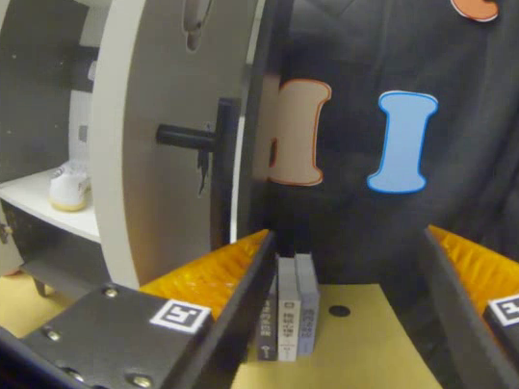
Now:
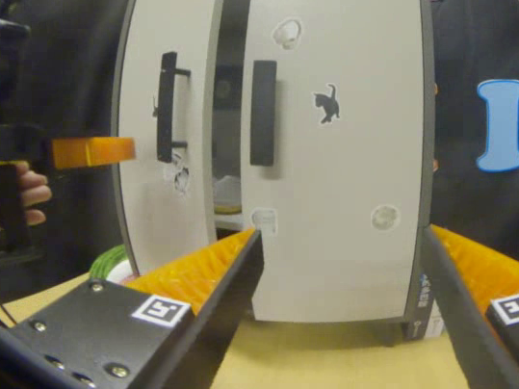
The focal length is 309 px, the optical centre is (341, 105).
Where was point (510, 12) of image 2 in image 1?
[438, 16]
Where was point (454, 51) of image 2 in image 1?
[361, 53]
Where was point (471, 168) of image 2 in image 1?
[360, 186]
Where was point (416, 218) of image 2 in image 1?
hidden
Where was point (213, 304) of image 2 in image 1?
on the gripper
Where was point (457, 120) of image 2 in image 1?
[353, 131]
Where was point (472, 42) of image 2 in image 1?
[383, 45]
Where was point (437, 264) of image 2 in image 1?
on the gripper
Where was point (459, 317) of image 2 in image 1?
on the gripper
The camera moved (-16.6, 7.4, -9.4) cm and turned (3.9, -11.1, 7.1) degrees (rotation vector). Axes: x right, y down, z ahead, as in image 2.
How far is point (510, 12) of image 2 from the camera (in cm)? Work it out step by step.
In image 1: (438, 16)
Lens distortion: too large to triangulate
Estimated depth ≈ 88.8 cm
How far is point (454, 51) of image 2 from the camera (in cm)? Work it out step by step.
In image 1: (361, 53)
Lens distortion: too large to triangulate
Estimated depth ≈ 91.5 cm
